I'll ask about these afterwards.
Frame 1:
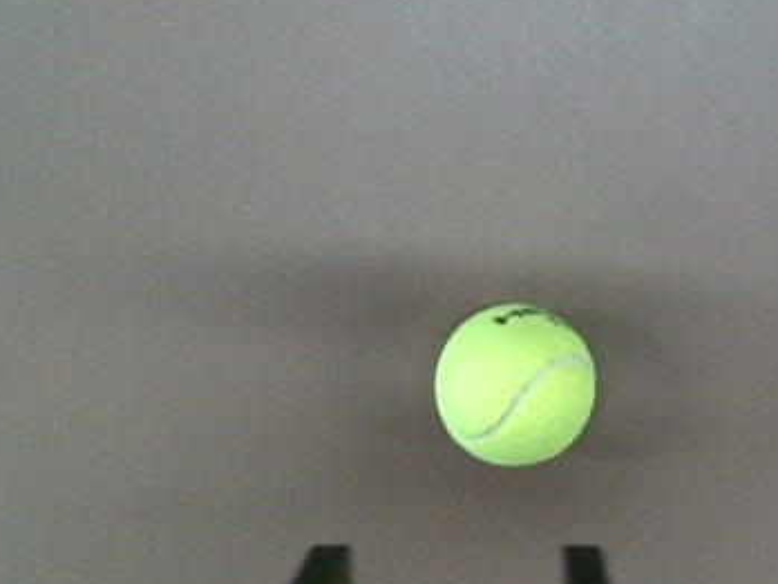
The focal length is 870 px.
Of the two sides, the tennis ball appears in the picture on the right.
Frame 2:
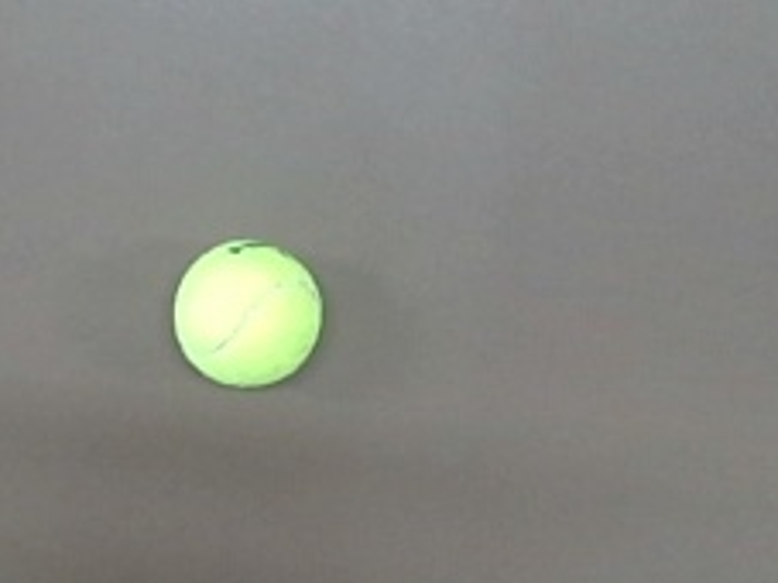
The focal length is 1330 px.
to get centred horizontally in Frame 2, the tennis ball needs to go right.
